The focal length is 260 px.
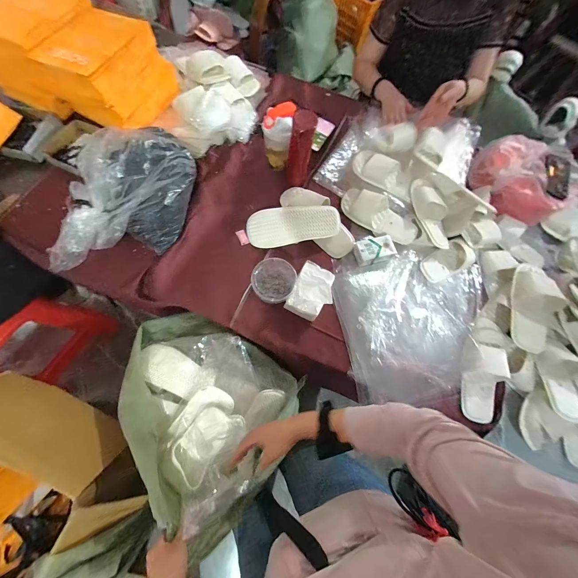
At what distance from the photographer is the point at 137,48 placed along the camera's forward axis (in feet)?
2.46

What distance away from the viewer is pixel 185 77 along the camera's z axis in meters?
0.89

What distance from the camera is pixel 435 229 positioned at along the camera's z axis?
75.1 cm

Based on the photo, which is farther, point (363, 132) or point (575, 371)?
point (363, 132)

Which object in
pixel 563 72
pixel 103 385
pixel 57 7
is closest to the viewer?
pixel 57 7

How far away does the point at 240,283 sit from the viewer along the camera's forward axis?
769 mm

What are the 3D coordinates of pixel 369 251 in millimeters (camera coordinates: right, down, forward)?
(225, -103, 736)

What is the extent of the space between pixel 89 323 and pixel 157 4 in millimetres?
1527

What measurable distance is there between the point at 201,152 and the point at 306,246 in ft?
1.48

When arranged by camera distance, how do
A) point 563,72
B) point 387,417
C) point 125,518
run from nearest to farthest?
point 387,417
point 125,518
point 563,72

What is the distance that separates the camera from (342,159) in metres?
0.87

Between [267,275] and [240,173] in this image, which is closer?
[267,275]

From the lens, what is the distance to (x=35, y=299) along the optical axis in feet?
2.91

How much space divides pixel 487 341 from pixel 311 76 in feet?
5.93

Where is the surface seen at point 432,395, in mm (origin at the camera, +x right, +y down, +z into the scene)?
(363, 269, 666)

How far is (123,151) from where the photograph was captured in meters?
0.61

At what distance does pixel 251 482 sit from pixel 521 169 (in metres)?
1.02

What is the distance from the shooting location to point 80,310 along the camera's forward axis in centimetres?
107.8

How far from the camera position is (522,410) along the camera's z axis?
25.81 inches

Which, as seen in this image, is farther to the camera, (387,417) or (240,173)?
(240,173)

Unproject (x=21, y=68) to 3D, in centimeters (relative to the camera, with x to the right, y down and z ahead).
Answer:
(-74.2, -61.1, 72.9)

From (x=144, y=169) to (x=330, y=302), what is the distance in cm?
54.7

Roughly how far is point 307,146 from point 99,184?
0.52 meters
